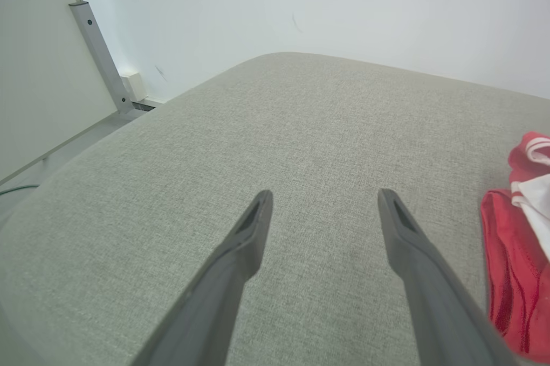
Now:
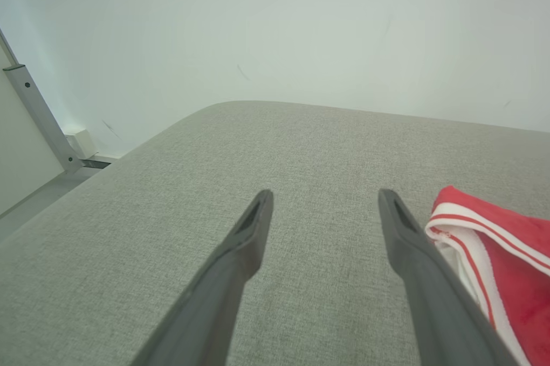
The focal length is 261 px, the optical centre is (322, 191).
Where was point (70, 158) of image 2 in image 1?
[123, 99]
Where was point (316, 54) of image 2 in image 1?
[376, 9]
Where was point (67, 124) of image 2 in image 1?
[122, 65]
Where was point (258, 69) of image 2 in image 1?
[313, 22]
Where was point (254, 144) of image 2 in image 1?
[315, 89]
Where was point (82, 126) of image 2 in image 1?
[135, 69]
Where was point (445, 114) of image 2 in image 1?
[503, 88]
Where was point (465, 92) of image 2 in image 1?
[531, 65]
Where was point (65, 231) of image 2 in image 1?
[142, 146]
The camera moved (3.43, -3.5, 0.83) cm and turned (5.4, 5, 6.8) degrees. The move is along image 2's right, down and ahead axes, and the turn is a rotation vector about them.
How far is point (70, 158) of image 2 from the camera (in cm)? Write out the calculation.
In image 1: (123, 99)
Lens distortion: too large to triangulate
Depth ≈ 67.9 cm
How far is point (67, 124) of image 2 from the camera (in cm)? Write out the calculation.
In image 1: (122, 65)
Lens distortion: too large to triangulate
Depth ≈ 74.2 cm
